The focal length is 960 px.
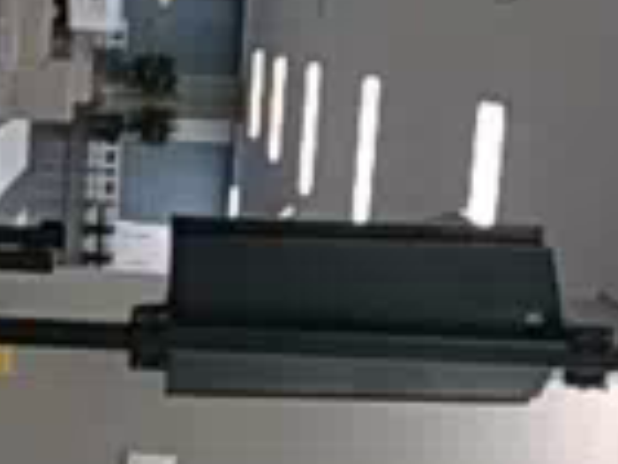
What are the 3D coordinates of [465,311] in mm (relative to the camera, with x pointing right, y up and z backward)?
(275, -140, -1825)

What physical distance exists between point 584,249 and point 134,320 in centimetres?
241.5

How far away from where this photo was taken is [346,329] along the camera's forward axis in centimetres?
176.8

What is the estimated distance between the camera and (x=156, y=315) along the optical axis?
5.577 feet

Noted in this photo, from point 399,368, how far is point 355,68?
18.612 feet

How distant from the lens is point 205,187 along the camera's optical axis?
11957mm

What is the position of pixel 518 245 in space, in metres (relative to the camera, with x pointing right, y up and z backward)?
(0.382, -0.020, -1.882)

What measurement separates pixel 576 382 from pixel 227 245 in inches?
26.19

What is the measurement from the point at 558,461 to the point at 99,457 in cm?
120.5

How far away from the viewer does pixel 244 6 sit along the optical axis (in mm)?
11398

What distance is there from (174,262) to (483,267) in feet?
1.882

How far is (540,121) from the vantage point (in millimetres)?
4112

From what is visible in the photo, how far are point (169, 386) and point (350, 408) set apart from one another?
2.797 feet

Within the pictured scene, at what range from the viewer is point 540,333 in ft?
6.025

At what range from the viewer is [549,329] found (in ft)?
6.043

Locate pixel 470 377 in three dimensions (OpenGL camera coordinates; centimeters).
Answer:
(29.2, -27.0, -190.2)

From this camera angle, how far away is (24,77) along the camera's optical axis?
6.867 metres

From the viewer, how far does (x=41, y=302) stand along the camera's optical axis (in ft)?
8.904
